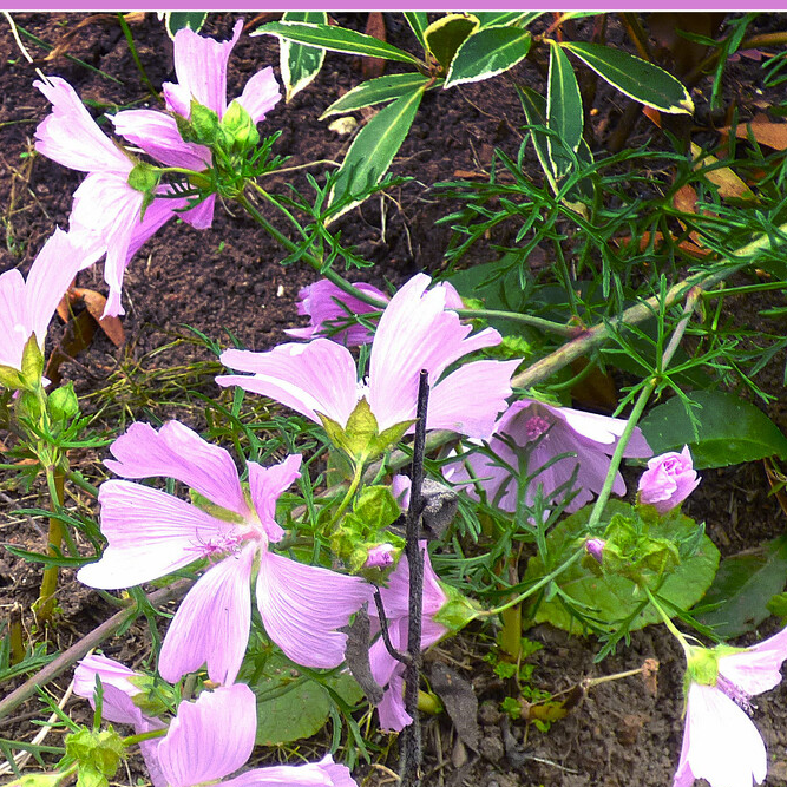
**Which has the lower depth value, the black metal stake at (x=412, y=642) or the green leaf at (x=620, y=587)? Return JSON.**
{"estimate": "black metal stake"}

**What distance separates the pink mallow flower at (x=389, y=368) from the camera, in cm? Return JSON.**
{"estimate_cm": 23.9}

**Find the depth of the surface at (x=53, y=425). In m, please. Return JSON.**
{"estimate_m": 0.254}

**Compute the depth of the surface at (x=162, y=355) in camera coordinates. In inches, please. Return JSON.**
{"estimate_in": 15.2}

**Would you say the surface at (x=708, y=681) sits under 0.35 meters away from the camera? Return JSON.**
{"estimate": true}

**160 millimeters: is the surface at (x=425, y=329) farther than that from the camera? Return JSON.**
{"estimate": true}

